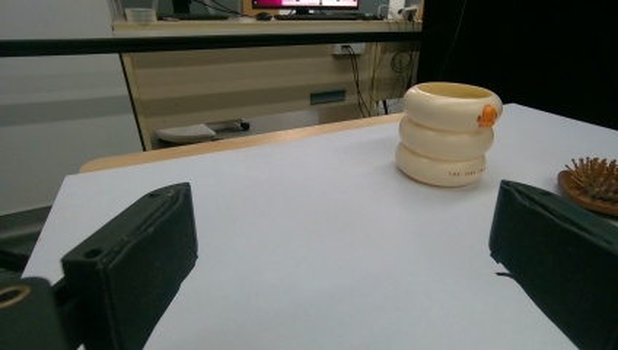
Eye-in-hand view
Locate the brush bristles and estimate the distance from the camera (m). Answer: (x=595, y=180), 0.311 meters
